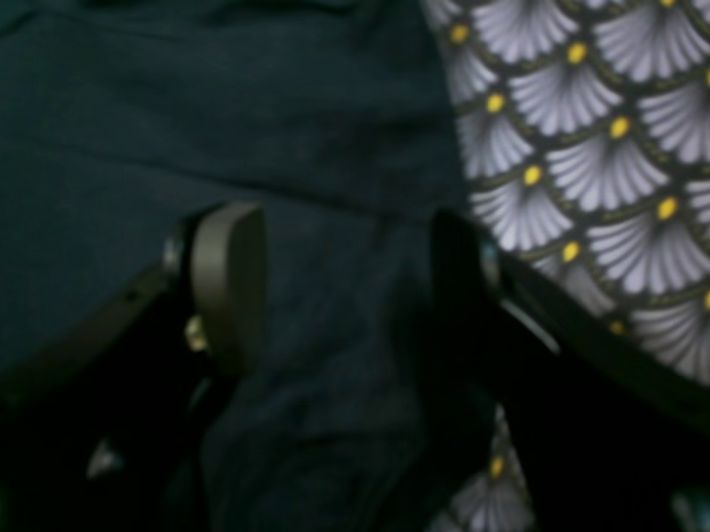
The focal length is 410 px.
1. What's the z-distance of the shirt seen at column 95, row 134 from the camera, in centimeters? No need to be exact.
about 19 cm
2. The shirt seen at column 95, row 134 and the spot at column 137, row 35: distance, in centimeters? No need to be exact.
about 5 cm
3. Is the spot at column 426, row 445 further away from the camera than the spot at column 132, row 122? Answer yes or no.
no
